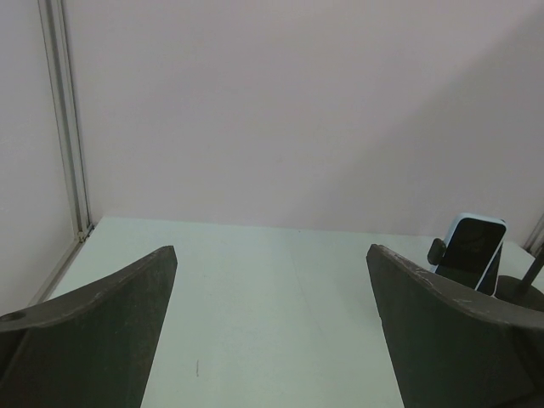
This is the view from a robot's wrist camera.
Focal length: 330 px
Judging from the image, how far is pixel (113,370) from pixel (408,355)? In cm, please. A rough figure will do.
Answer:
9 centimetres
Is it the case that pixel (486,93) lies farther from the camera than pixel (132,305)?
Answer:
yes
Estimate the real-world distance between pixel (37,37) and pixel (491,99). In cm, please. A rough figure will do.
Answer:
89 centimetres
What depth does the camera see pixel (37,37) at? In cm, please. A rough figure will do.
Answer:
54 centimetres
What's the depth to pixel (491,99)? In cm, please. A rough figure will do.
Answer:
72 centimetres
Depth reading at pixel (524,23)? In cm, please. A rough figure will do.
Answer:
65 centimetres
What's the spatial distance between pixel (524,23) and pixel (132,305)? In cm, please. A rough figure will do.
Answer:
87 centimetres
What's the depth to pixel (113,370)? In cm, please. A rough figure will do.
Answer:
9 centimetres
